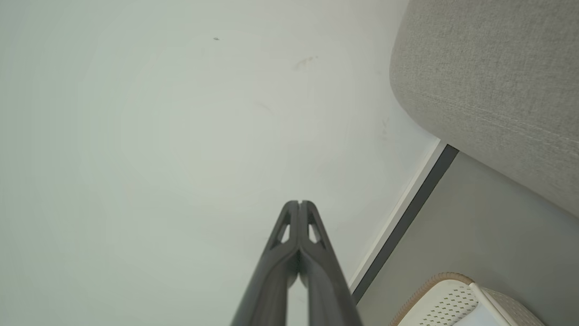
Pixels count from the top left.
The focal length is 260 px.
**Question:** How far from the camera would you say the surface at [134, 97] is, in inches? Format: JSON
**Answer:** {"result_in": 20.9}

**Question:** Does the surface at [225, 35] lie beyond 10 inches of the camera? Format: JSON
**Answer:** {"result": true}

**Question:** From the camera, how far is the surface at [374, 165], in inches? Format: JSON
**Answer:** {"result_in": 24.4}

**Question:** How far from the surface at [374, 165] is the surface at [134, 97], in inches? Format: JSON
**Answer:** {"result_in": 20.8}

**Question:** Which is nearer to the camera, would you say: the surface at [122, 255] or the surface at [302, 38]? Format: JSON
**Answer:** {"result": "surface at [302, 38]"}

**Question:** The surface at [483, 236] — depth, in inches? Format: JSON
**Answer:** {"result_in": 19.5}

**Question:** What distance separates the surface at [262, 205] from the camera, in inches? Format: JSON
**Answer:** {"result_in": 25.1}

